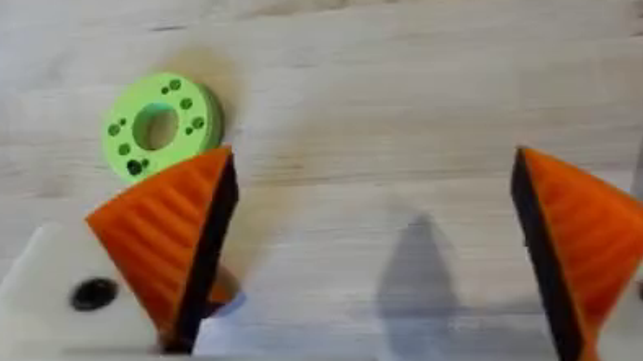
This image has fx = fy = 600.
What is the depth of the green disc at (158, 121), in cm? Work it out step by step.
True span ≈ 9.2 cm
Endpoints: (102, 146), (213, 97)
Span in pixels = √((213 - 102)² + (146 - 97)²) = 121 px
Distance from the camera = focal length × true span / span in pixels = 600 × 9.2 / 121 = 45.6 cm
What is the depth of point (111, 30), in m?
0.498
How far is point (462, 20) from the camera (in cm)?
43.4
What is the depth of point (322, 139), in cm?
43.2
